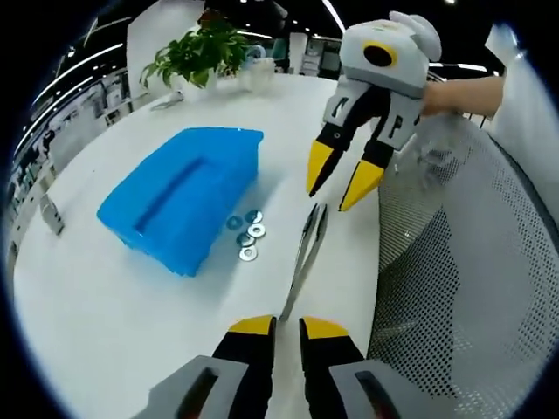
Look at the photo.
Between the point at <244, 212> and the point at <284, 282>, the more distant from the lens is the point at <244, 212>.
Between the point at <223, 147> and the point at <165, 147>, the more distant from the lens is the point at <223, 147>.
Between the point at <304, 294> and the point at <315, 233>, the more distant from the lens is the point at <315, 233>.
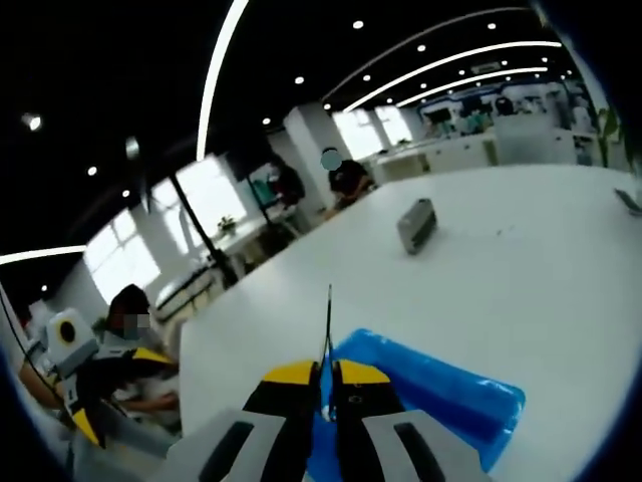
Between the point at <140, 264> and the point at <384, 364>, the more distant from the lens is the point at <140, 264>.
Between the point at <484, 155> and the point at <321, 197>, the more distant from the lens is the point at <321, 197>.
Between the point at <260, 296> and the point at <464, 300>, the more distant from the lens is the point at <260, 296>.
